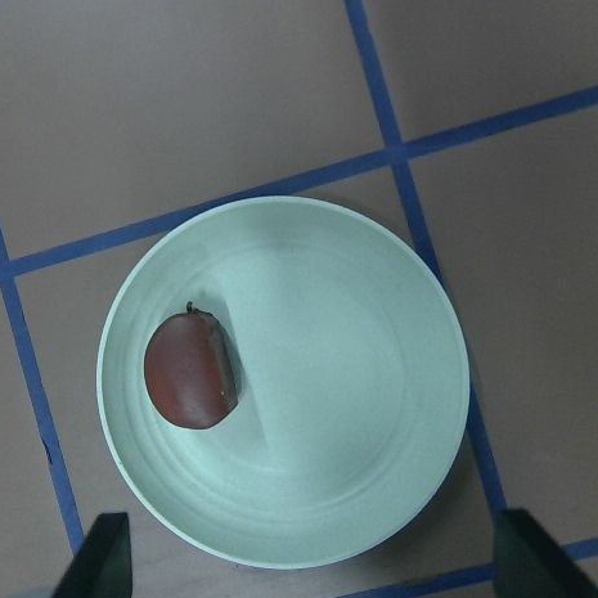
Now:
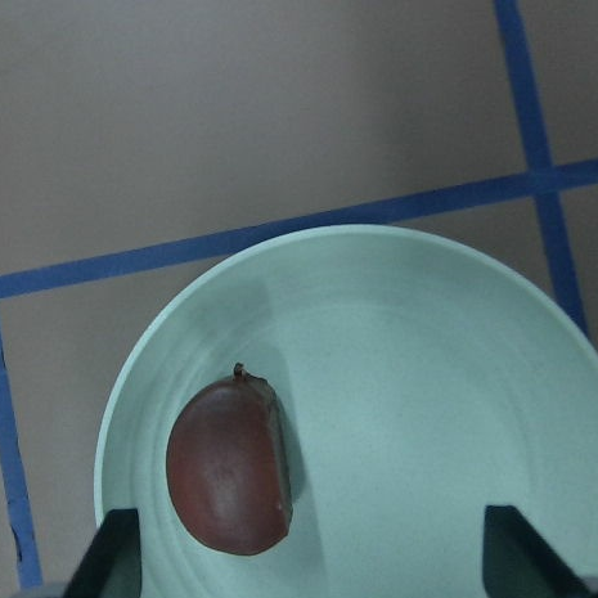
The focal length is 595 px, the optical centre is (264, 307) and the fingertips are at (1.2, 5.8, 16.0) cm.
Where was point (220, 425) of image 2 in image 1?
[178, 343]
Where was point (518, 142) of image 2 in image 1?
[377, 126]
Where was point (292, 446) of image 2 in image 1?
[234, 358]
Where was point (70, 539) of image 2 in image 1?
[85, 445]
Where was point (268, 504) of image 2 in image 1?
[215, 392]
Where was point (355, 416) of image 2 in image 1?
[278, 334]
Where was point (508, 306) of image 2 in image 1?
[373, 245]
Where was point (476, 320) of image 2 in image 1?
[355, 258]
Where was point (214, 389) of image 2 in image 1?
[172, 319]
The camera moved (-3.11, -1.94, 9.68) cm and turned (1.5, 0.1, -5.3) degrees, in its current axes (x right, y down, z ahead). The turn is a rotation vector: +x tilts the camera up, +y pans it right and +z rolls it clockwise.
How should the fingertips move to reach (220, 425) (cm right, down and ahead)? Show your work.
Same point in image 1: (178, 343)
Lens distortion: small
Corrected for the turn = (178, 343) rotated by (-1.5, -0.1, 5.3) degrees = (173, 350)
Disparity in y = 350 - 425 = -75 px
Pixels from centre = 350 - 307 = 43 px
Depth = (focal length · move down - pixels from centre · move ahead) / disparity = (595 · (-1.94) - 43 · 9.68) / (-75) = (-1154.3 - 416.24) / (-75) = -1570.54 / (-75) = 20.9 cm
Right of the camera = (x - centre x) · depth / focal length = (220 - 264) · 20.9 / 595 = -1.5 cm
Down from the camera = (y - centre y) · depth / focal length = (425 - 307) · 20.9 / 595 = 4.1 cm
Offset = (right, down, depth) - fingertips = (-1.5, 4.1, 20.9) - (1.2, 5.8, 16.0) = (-2.7, -1.7, 4.9) cm
Would the fingertips close on that exact spot? no
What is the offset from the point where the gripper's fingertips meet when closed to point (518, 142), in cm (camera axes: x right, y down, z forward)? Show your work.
Same point in image 1: (377, 126)
Lens distortion: small
Corrected for the turn = (377, 126) rotated by (-1.5, -0.1, 5.3) degrees = (390, 154)
Disparity in x = 390 - 518 = -128 px
Pixels from centre = 390 - 264 = 126 px
Depth = (focal length · move right - pixels from centre · move ahead) / disparity = (595 · (-3.11) - 126 · 9.68) / (-128) = (-1850.45 - 1219.68) / (-128) = -3070.13 / (-128) = 24.0 cm
Right of the camera = (x - centre x) · depth / focal length = (518 - 264) · 24.0 / 595 = 10.2 cm
Down from the camera = (y - centre y) · depth / focal length = (142 - 307) · 24.0 / 595 = -6.7 cm
Offset = (right, down, depth) - fingertips = (10.2, -6.7, 24.0) - (1.2, 5.8, 16.0) = (9.0, -12.5, 8.0) cm
Would the fingertips close on that exact spot? no
